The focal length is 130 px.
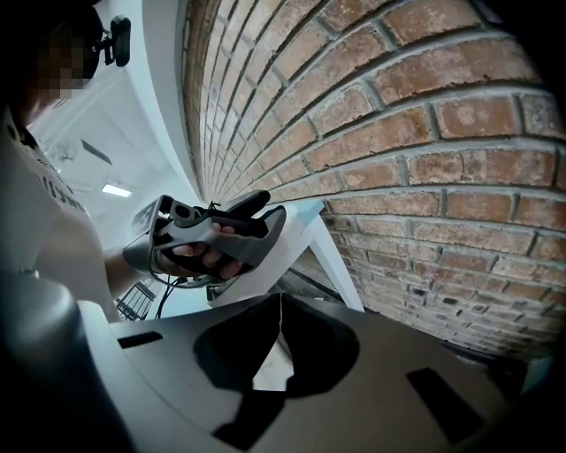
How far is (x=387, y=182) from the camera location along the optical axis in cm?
18.6

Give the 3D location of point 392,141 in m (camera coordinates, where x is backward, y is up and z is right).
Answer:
(-0.139, 0.124, 0.156)

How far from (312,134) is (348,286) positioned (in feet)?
1.617

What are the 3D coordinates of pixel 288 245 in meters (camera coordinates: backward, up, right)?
(-0.260, -0.034, 0.012)

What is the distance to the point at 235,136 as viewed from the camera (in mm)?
400

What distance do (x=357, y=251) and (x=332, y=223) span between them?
0.118 meters

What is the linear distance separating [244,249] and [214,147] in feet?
2.308

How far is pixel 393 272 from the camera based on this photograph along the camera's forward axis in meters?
0.300

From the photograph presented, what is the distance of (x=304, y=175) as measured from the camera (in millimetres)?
322

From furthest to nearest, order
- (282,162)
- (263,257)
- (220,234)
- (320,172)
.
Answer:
(282,162) → (320,172) → (263,257) → (220,234)

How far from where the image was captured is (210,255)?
0.397ft

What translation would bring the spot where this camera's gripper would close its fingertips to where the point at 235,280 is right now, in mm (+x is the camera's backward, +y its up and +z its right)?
(-88, -29, -66)

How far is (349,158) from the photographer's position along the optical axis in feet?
0.687

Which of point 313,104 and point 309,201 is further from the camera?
point 309,201

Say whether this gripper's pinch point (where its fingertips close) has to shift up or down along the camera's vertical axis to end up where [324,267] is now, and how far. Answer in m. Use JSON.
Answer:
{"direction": "down", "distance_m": 0.077}

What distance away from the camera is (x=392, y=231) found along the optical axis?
236 millimetres

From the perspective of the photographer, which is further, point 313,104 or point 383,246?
point 383,246

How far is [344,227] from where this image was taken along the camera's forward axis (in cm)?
34.5

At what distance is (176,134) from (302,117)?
2.917 ft

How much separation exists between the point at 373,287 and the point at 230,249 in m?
0.536

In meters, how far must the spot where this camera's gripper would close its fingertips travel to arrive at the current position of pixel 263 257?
0.055

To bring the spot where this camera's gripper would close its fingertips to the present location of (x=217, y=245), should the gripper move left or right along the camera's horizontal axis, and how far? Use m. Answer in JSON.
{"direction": "left", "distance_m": 0.047}

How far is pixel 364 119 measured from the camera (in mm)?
146

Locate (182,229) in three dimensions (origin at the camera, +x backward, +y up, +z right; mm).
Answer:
(-100, -1, -86)

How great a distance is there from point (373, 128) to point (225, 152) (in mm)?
602

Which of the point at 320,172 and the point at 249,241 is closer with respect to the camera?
the point at 249,241

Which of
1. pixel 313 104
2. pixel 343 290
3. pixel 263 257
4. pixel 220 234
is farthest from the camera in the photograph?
pixel 343 290
